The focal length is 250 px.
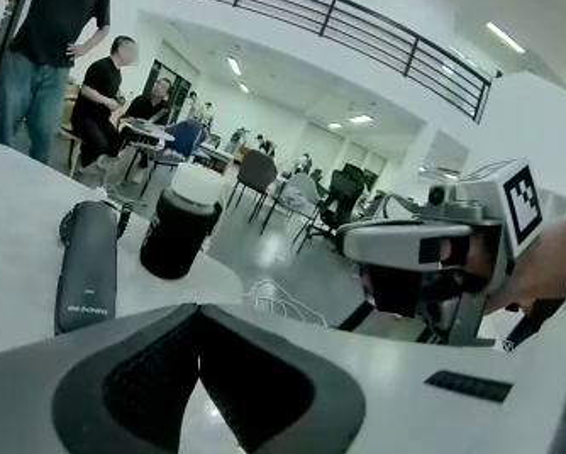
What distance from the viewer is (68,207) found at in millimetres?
322

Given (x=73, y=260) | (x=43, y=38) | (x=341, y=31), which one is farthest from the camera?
(x=341, y=31)

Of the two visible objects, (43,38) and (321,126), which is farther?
(321,126)

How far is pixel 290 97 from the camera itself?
4.737 meters

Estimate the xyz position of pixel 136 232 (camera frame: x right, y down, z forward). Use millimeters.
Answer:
(-242, 17, 384)

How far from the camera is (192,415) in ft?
0.658

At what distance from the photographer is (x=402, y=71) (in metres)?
3.486

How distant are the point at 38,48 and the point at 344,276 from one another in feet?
10.990

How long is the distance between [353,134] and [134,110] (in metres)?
4.507

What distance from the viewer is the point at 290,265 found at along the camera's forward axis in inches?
102.11

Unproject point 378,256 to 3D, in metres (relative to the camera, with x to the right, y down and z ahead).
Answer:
(0.074, 0.023, 0.208)

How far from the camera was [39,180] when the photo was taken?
0.322 meters

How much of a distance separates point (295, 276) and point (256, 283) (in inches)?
21.04

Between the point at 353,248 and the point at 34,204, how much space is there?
1.427ft

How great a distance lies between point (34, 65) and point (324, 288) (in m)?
2.776

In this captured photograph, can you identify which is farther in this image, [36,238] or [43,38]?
[43,38]

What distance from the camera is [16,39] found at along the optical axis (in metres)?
0.577

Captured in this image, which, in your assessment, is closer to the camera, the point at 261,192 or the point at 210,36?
the point at 261,192

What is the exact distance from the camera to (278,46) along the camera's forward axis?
10.459 feet

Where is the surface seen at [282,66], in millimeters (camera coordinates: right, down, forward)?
(126, -2581, 3777)

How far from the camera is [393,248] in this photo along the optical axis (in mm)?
207

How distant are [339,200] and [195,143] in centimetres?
189.7

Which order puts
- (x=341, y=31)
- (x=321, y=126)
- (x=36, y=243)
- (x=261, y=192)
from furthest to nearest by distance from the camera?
(x=321, y=126)
(x=341, y=31)
(x=261, y=192)
(x=36, y=243)
